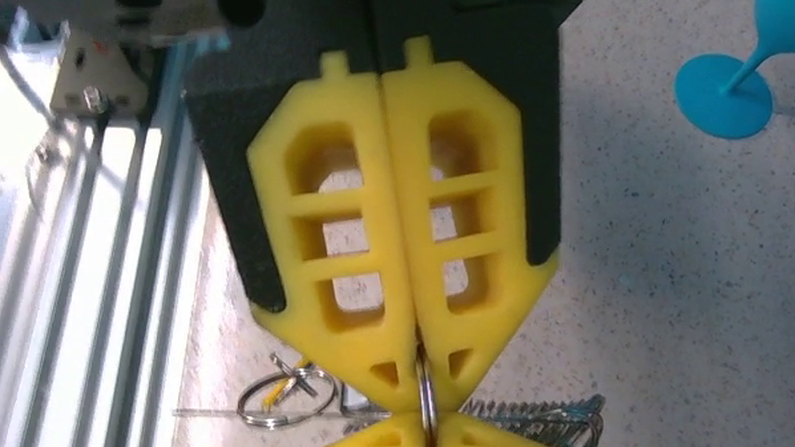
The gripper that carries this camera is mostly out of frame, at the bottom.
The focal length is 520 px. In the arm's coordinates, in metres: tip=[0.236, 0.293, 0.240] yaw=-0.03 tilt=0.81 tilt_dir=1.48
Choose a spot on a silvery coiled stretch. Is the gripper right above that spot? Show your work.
Silvery coiled stretch: at (528, 421)
Where the gripper would land: (408, 438)
Error right in the image ≈ 0.071 m
Error up in the image ≈ 0.009 m
Image right, in the arm's axes = (cos(yaw), sin(yaw)) = (cos(-0.03), sin(-0.03)) = (1.000, -0.030)
Image up, in the arm's axes = (-sin(yaw), cos(yaw)) = (0.030, 1.000)
Move = error right × image right + error up × image up = 0.071 × (1.000, -0.030) + 0.009 × (0.030, 1.000) = (0.071, 0.007) m
Goal = tip + move = (0.236, 0.293) + (0.071, 0.007) = (0.307, 0.300) m
Length of the move = √(0.071² + 0.007²) = 0.071 m
Lined up (within 0.02 m)? 0.071 ≥ 0.02, so no
